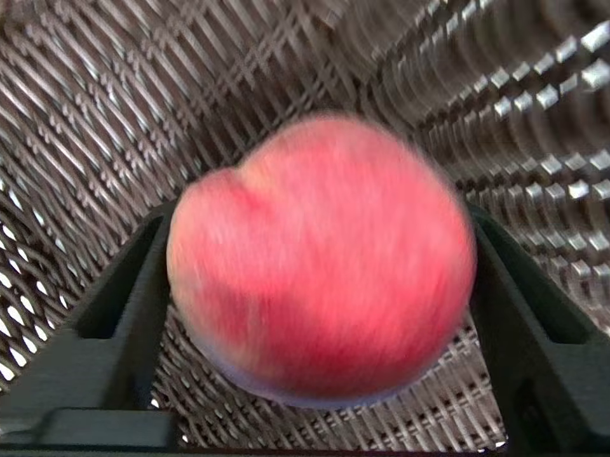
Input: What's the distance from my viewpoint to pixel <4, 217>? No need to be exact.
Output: Roughly 14 cm.
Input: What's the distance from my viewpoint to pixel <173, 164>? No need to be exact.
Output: Roughly 15 cm.
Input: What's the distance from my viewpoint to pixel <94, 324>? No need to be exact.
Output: Roughly 9 cm.
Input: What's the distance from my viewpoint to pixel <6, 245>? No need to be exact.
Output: Roughly 15 cm.
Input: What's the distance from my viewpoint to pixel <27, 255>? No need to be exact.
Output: Roughly 15 cm.
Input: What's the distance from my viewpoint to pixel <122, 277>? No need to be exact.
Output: Roughly 10 cm.
